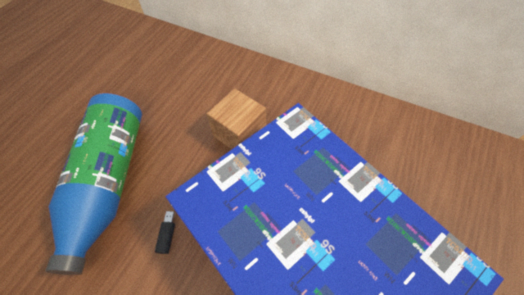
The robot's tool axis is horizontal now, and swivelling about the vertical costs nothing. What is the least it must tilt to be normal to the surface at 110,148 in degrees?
44

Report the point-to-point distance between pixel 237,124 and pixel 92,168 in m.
0.156

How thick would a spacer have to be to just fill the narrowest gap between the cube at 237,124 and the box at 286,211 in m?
0.028

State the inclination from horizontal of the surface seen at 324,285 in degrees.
0

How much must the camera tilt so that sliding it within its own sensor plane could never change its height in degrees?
31

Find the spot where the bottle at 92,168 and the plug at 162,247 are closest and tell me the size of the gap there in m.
0.047

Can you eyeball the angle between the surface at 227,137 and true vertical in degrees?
0

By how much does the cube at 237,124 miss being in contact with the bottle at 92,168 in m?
0.089

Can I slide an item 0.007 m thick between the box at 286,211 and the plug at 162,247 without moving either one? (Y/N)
Y.

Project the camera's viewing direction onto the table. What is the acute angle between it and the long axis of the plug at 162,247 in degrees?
6

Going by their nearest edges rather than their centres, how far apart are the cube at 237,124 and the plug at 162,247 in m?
0.102

